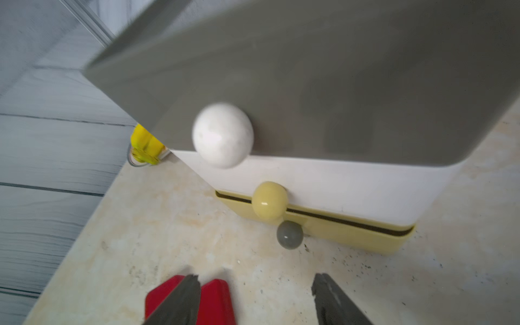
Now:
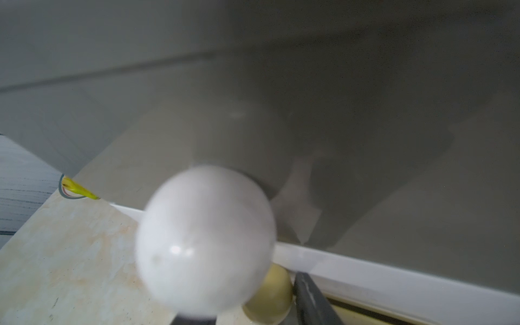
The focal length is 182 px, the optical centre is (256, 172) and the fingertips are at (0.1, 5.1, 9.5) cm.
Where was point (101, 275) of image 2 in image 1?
[165, 218]
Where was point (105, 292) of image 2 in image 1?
[169, 229]
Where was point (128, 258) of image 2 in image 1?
[181, 206]
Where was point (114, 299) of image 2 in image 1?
[176, 233]
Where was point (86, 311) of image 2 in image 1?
[159, 240]
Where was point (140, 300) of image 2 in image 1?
[192, 233]
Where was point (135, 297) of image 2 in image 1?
[189, 231]
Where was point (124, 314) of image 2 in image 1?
[183, 241]
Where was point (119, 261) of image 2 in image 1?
[175, 209]
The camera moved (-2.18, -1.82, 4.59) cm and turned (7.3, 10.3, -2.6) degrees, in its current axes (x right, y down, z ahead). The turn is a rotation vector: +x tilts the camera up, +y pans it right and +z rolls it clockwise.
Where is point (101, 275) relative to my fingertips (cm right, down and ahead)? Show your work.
Match in image 1: (165, 218)
Lens distortion: small, but non-square pixels can throw off triangulation
Depth ≈ 24.3 cm
Right of the camera ≈ -20.9 cm
Down from the camera ≈ 12.8 cm
From the fingertips = (right, down, depth) - fingertips = (-20.9, 12.8, 24.3) - (0.1, 5.1, 9.5) = (-21.0, 7.7, 14.8) cm
Is that point where the fingertips would close? no
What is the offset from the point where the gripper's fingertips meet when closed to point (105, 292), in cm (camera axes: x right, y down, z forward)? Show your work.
Match in image 1: (169, 229)
Lens distortion: small
Without the rotation = (169, 229) rotated by (-7.3, -10.3, 2.6) degrees = (115, 259)
Shift in y = 259 - 292 = -33 px
Pixels from centre = 259 - 172 = 87 px
Depth = (focal length * move down - pixels from centre * move ahead) / shift = (182 * (-1.82) - 87 * 4.59) / (-33) = (-331.24 - 399.33) / (-33) = -730.57 / (-33) = 22.1 cm
Right of the camera ≈ -18.5 cm
Down from the camera ≈ 13.6 cm
From the fingertips = (right, down, depth) - fingertips = (-18.5, 13.6, 22.1) - (0.1, 5.1, 9.5) = (-18.6, 8.5, 12.6) cm
Is that point where the fingertips would close? no
